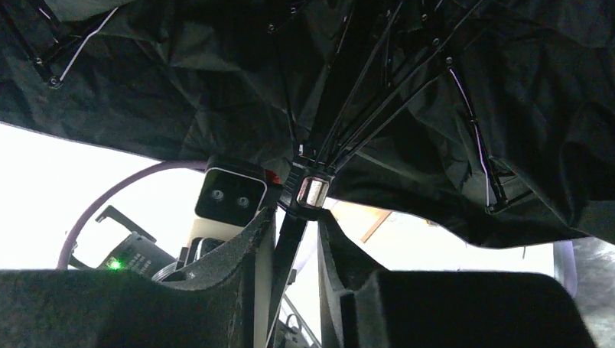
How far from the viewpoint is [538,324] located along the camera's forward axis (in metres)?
0.031

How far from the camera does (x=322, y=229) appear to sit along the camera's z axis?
0.384ft

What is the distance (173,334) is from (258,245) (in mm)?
55

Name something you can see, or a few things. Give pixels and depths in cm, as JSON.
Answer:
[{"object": "runner", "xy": [312, 193], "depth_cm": 13.3}]

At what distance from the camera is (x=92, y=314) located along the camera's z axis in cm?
3.3

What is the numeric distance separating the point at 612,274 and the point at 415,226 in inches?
12.08

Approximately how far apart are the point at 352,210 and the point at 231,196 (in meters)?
0.629

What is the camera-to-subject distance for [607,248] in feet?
1.168

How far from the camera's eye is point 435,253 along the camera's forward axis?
53.9cm

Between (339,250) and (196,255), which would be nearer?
(339,250)

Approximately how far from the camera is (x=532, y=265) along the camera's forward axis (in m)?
0.404

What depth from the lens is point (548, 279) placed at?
3.4 cm

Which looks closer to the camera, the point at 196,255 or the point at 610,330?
the point at 196,255

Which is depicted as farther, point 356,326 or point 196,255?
point 196,255

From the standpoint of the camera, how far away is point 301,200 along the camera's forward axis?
13.3 centimetres

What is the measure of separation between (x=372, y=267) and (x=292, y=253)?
0.061 m

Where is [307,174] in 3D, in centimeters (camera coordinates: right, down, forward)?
(0.0, 0.0, 13.3)

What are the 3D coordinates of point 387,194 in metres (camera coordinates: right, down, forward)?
(0.071, 0.018, 0.296)
